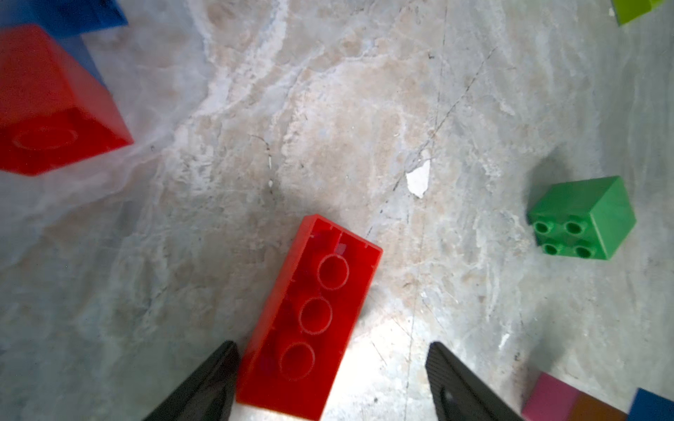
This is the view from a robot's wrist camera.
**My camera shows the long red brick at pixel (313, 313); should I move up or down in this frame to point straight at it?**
up

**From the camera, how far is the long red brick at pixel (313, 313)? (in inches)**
3.5 inches

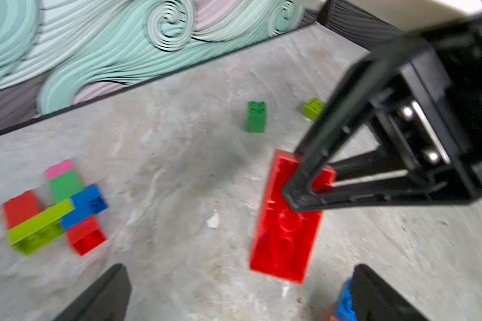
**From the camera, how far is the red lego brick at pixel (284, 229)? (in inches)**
5.8 inches

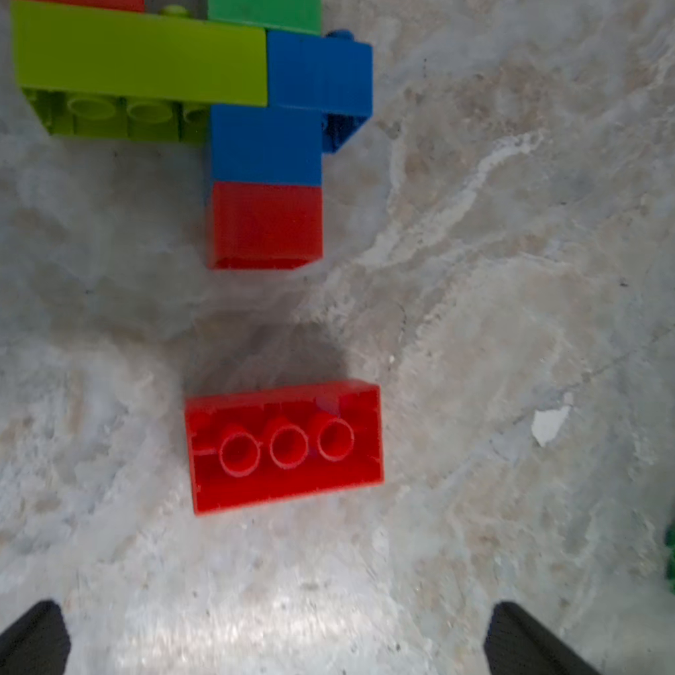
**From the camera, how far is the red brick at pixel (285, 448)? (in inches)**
5.9 inches

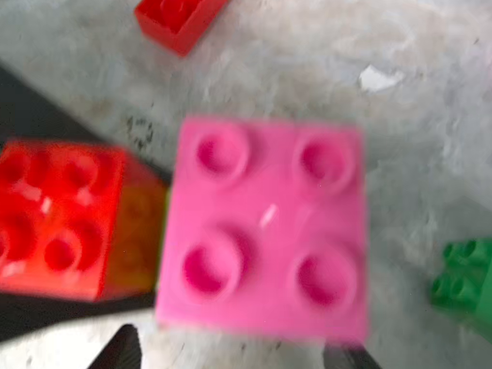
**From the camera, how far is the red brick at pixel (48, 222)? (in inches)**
2.9 inches

